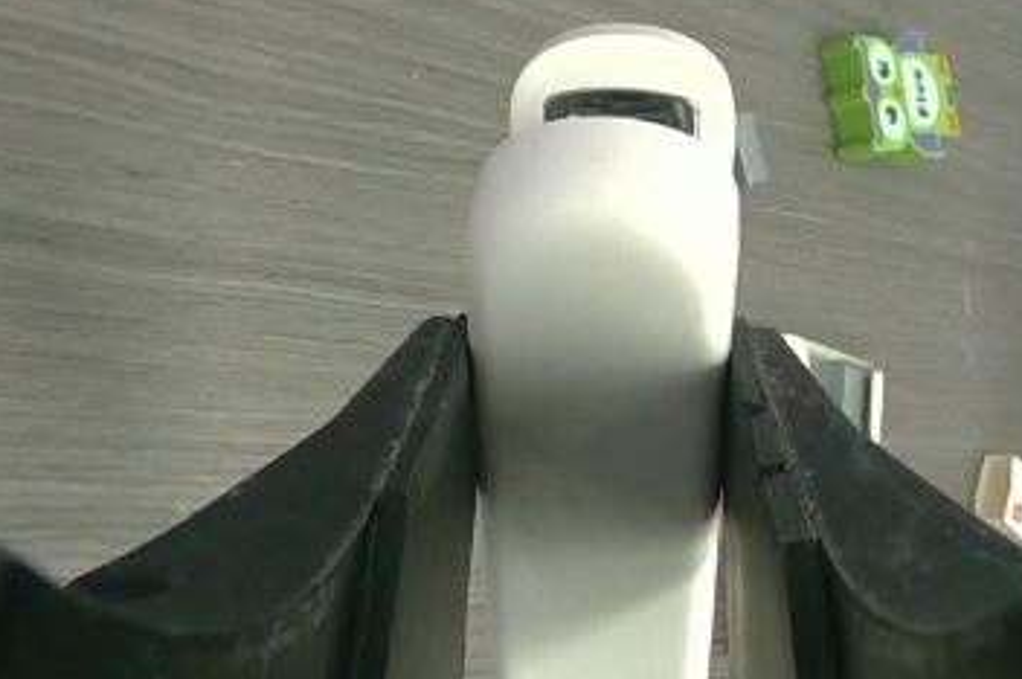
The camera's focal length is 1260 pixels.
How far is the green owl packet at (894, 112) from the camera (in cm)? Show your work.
Physical span ≈ 5.0 cm
Edges: (881, 39), (903, 159)
Span in pixels = √((903 - 881)² + (159 - 39)²) = 122 px
Depth = focal length × physical span / span in pixels = 1260 × 5.0 / 122 = 51.6 cm
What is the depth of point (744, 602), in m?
0.09
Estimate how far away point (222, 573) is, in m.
0.07
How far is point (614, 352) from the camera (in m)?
0.13
